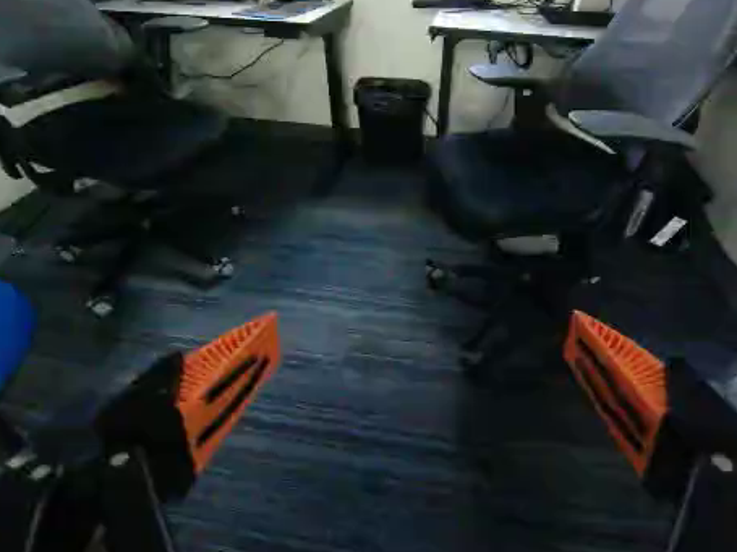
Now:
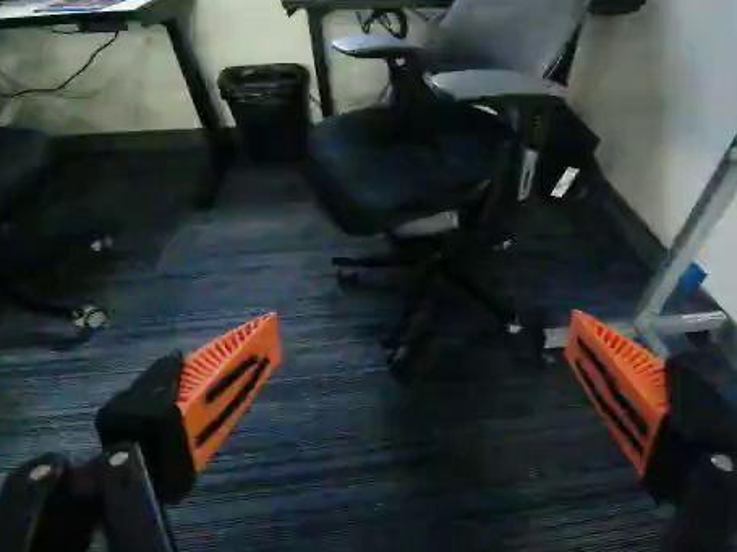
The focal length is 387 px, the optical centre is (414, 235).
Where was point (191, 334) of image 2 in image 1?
[295, 298]
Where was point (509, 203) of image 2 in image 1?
[614, 238]
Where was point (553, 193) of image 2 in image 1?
[653, 240]
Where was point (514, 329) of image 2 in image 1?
hidden
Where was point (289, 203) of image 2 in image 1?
[393, 203]
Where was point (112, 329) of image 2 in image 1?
[238, 280]
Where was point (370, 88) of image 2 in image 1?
[481, 111]
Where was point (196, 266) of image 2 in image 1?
[309, 242]
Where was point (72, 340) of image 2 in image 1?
[208, 282]
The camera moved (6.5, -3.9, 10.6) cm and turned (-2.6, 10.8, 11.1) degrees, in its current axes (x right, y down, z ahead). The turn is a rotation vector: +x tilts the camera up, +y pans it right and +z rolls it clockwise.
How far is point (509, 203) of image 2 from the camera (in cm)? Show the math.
In image 1: (614, 238)
Lens distortion: small
Without the rotation = (614, 238) rotated by (2.6, -10.8, -11.1) degrees = (525, 192)
Shift in x = 525 - 509 = 16 px
Pixels from centre = 525 - 414 = 111 px
Depth = (focal length × move right - pixels from centre × move ahead) / shift = (387 × 6.5 - 111 × 10.6) / 16 = (2515.5 - 1176.6) / 16 = 1338.9 / 16 = 83.7 cm
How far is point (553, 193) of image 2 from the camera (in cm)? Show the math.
In image 1: (653, 240)
Lens distortion: small
Without the rotation = (653, 240) rotated by (2.6, -10.8, -11.1) degrees = (558, 187)
Shift in y = 187 - 193 = -6 px, too small to triangulate
Estimated depth ≈ 167.8 cm
